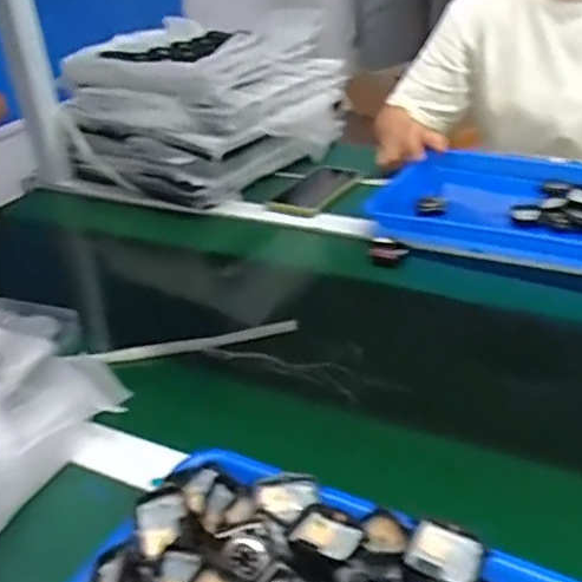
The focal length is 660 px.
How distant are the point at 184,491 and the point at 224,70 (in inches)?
24.31

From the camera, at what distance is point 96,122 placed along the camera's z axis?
0.952 m

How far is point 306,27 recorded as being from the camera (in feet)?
3.289

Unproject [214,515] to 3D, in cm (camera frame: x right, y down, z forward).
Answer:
(-4.8, 14.0, 41.9)

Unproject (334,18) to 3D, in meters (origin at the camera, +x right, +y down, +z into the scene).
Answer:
(0.184, -1.152, 2.761)

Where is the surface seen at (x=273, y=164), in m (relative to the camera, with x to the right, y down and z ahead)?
(-0.026, -0.184, 0.959)

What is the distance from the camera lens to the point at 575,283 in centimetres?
72.6

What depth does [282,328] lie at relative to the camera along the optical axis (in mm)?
654

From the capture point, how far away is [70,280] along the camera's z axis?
1.071 meters

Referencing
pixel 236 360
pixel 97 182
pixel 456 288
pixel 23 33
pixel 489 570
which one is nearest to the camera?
pixel 489 570

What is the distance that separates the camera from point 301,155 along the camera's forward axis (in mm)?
995

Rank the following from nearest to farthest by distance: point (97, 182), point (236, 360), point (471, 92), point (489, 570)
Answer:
point (489, 570) < point (236, 360) < point (97, 182) < point (471, 92)

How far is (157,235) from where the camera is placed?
1.016m

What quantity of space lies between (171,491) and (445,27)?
3.003ft

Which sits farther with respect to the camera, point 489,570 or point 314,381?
point 314,381

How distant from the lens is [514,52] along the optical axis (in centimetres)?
103.3

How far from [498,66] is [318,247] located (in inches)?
16.61

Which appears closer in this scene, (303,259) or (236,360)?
(236,360)

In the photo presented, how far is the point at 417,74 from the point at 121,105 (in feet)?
1.702

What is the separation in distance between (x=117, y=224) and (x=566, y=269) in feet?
2.099

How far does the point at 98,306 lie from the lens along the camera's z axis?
1141mm

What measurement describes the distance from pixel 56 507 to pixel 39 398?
0.085 metres

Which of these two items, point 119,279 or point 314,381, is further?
point 119,279
